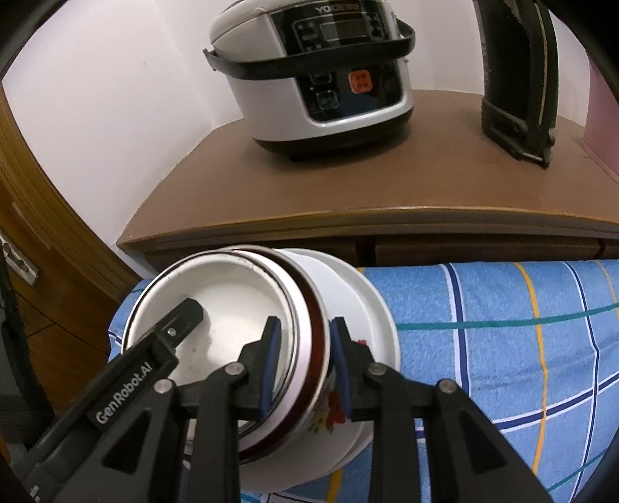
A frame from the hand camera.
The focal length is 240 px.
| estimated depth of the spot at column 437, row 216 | 0.161 meters |
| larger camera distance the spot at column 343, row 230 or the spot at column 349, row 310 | The spot at column 343, row 230 |
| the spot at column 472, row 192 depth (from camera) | 0.155 meters |
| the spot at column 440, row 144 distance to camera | 0.207 meters |
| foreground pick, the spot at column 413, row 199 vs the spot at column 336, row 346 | The spot at column 336, row 346 |
